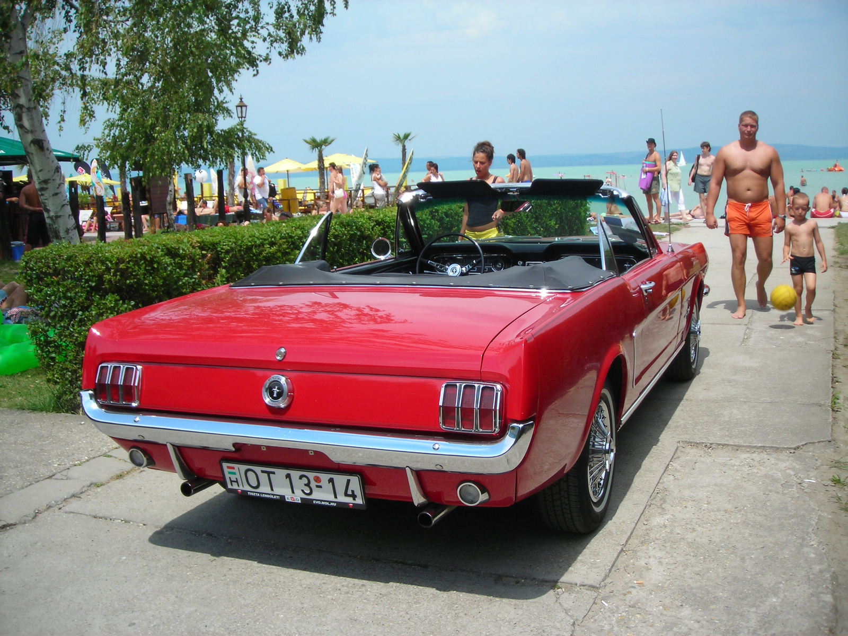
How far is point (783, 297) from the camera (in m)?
7.035
